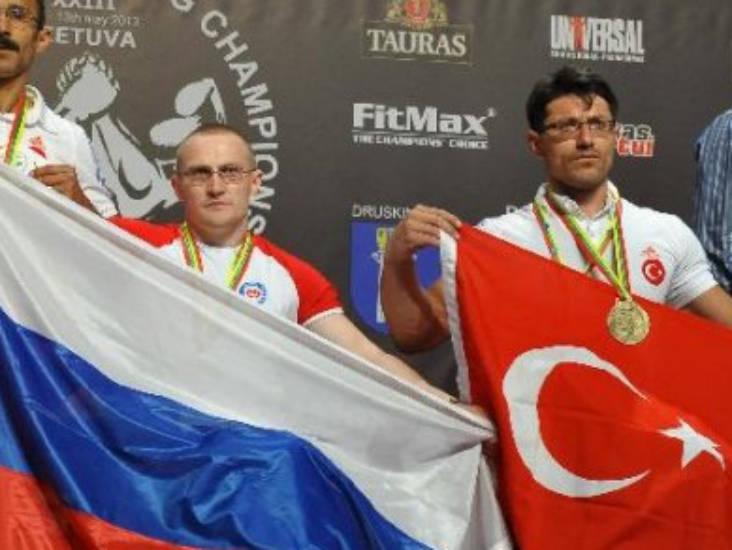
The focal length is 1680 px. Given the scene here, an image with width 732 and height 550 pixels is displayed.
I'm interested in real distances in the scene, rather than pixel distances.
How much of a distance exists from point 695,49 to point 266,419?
2.39 meters

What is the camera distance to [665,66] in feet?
17.1

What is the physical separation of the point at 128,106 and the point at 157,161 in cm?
18

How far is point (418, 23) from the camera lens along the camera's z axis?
503cm

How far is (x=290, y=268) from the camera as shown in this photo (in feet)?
12.5

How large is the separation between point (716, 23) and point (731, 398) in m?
1.87

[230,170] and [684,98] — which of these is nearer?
[230,170]

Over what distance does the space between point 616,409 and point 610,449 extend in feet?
0.30

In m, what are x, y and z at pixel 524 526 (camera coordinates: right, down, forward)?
(0.32, 0.51, 3.49)

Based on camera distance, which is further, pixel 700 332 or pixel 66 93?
pixel 66 93

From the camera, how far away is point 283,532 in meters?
3.25

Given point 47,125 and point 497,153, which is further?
point 497,153

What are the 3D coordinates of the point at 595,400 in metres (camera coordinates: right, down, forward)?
(0.48, 0.26, 3.61)

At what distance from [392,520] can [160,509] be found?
49 cm

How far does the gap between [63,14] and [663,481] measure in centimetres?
223

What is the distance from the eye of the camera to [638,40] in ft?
17.1

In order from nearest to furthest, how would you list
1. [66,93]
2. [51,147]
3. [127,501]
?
[127,501] → [51,147] → [66,93]

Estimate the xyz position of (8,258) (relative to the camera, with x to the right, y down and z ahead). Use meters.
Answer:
(-0.72, -0.03, 3.34)

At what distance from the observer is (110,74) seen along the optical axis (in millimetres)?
4789

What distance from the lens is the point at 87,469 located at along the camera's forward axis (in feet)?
10.6

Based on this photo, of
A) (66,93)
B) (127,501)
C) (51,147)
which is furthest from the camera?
(66,93)

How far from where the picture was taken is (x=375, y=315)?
4959mm

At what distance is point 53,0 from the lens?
4759 mm
